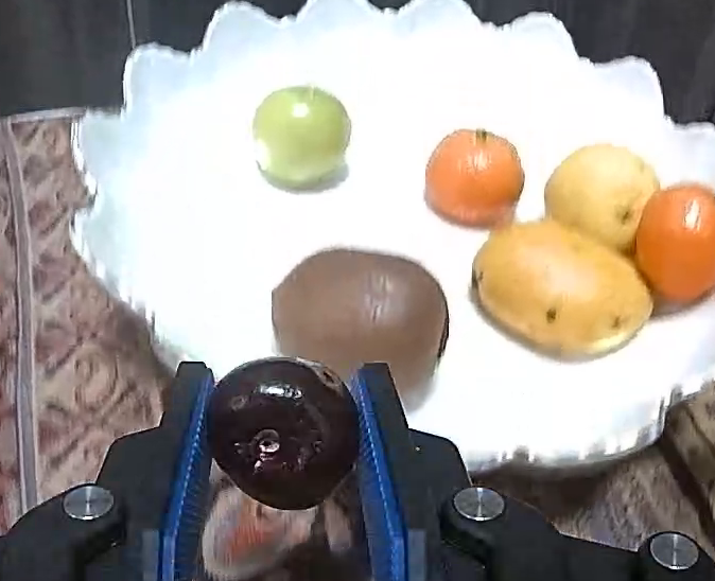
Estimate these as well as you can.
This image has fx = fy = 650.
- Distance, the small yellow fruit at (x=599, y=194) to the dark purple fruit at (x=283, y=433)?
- 0.200 m
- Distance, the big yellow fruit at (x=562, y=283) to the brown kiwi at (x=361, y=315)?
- 0.084 m
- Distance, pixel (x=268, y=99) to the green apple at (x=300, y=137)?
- 0.024 m
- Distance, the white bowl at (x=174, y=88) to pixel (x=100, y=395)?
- 0.149 m
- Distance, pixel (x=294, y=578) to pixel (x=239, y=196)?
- 0.176 m
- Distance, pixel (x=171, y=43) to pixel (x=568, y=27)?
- 0.441 m
